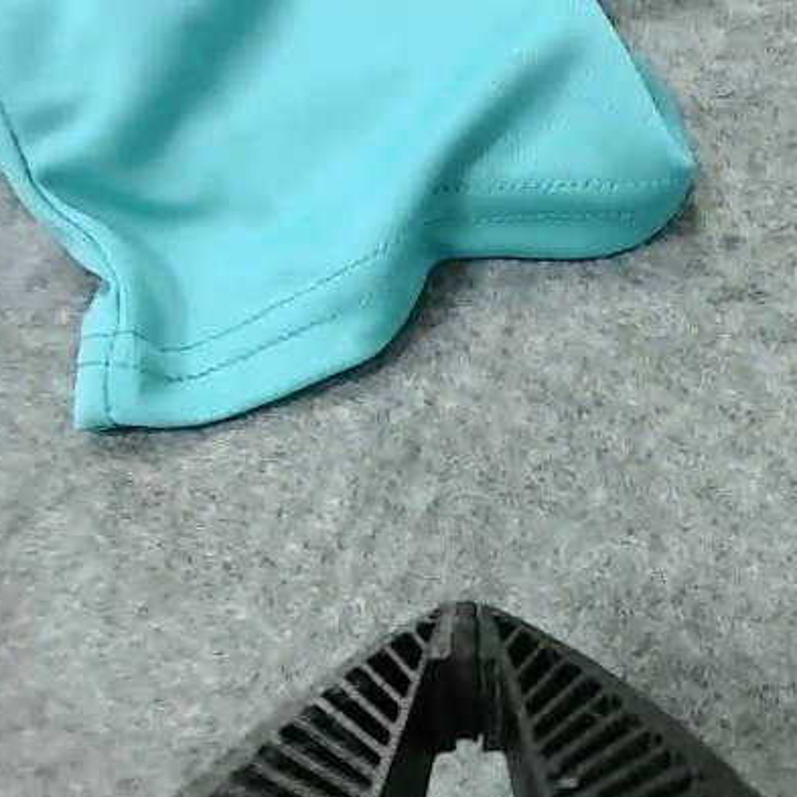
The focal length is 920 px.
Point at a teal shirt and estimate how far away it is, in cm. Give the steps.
Pixel: (337, 163)
Opposite edges: (35, 214), (674, 214)
Apparent size = 674 - 35 = 639 px
Physical size: about 13.3 cm
Depth = focal length * physical size / apparent size = 920 * 13.3 / 639 = 19.1 cm
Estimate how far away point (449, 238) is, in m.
0.195
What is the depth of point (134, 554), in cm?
18.3
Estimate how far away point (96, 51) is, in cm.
18.9
